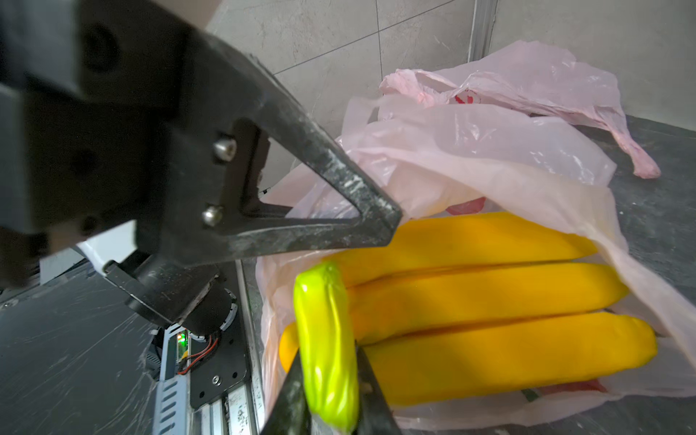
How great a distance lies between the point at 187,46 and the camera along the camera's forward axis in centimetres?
6.5

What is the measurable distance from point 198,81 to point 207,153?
0.061ft

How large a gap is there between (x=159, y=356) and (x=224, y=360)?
106 mm

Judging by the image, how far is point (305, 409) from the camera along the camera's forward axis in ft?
0.193

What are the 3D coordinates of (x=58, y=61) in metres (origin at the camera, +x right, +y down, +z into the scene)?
(-0.050, -0.026, 0.044)

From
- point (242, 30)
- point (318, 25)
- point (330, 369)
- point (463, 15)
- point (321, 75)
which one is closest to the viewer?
point (330, 369)

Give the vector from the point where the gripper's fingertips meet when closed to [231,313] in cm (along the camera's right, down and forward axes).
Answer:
(-14.2, 7.0, 23.5)

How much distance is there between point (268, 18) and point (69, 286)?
604 mm

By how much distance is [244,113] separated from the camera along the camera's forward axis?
0.072 meters

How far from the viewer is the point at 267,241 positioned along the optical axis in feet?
0.290

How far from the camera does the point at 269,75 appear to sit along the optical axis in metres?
0.075

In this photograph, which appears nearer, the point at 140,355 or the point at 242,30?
the point at 140,355

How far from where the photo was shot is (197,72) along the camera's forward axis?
6.8 cm

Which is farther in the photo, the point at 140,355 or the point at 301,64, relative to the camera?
the point at 301,64

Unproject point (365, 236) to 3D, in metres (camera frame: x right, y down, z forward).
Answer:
(0.011, 0.006, 0.085)

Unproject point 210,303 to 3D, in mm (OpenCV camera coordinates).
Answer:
(-155, 99, 303)

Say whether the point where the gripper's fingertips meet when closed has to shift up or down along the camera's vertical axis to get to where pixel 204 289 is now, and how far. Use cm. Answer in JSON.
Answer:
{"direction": "down", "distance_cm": 2.5}

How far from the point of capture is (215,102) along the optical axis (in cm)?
7.1

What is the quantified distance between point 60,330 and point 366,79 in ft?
2.395

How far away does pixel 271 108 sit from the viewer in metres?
0.072

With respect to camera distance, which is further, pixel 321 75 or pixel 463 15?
pixel 463 15

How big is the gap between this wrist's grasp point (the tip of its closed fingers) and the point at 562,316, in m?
0.123

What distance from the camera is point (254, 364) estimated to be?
11.61 inches

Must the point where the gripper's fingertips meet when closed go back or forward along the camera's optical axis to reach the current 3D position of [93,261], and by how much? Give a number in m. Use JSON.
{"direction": "forward", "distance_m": 0.129}

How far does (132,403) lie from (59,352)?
0.187 metres

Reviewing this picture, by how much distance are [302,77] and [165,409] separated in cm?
55.2

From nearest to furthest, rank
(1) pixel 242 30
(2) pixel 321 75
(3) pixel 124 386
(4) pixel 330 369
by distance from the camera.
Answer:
(4) pixel 330 369 < (3) pixel 124 386 < (1) pixel 242 30 < (2) pixel 321 75
